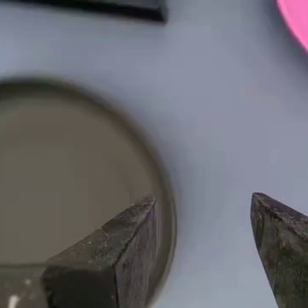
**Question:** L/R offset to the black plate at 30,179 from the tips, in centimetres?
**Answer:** left by 12.5 centimetres

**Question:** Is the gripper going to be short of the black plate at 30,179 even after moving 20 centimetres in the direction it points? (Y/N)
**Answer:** N

